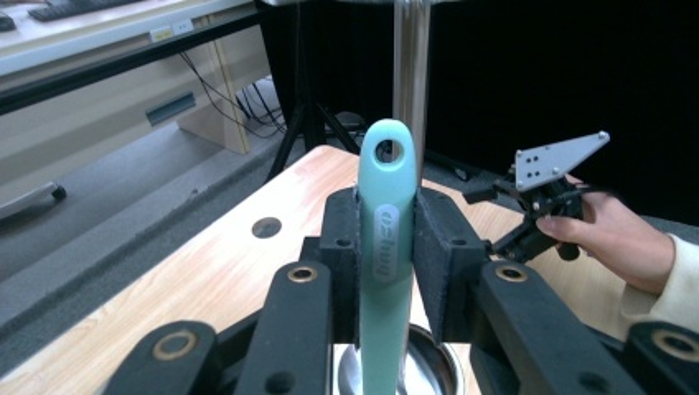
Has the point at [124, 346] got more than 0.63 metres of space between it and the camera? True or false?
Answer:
false
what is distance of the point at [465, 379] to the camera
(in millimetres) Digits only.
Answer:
391
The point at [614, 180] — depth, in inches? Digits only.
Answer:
53.5
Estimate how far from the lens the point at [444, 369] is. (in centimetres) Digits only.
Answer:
40.4
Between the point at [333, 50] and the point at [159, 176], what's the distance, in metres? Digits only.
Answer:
1.026
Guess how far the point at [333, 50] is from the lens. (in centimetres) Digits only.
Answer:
168.2
